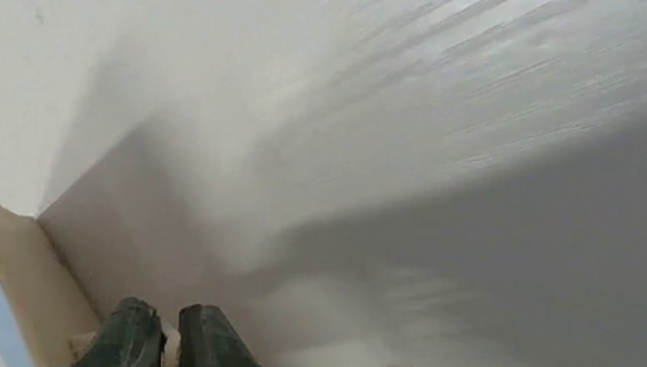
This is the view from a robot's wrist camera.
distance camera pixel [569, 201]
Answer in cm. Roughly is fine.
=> around 12 centimetres
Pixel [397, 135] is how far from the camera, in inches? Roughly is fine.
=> around 5 inches
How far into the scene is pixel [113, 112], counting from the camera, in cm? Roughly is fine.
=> around 18 centimetres
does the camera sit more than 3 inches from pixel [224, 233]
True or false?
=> true
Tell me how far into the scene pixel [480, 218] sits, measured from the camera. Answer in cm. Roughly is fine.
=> around 13 centimetres
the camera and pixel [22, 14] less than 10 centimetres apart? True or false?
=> false
